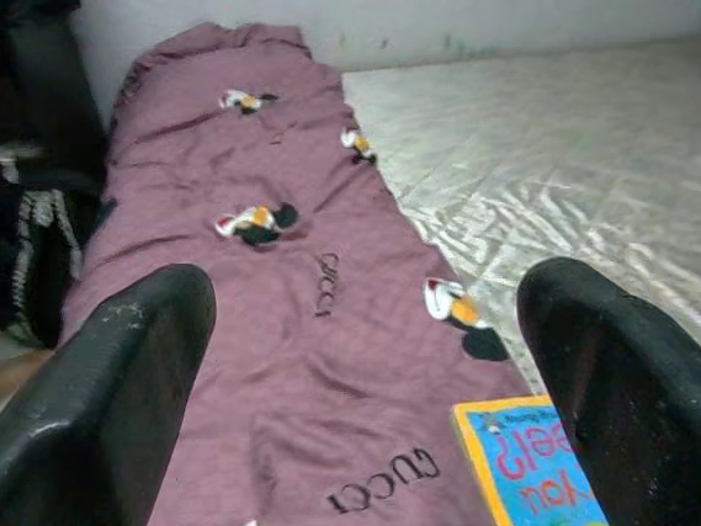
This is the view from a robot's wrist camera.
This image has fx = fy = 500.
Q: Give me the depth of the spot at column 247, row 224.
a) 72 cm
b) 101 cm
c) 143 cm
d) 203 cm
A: a
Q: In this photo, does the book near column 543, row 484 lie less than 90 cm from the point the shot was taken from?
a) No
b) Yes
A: b
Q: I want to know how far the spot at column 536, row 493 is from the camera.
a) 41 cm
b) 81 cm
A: a
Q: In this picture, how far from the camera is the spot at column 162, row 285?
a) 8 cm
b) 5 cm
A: a
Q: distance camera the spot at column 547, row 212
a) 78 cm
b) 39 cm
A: a
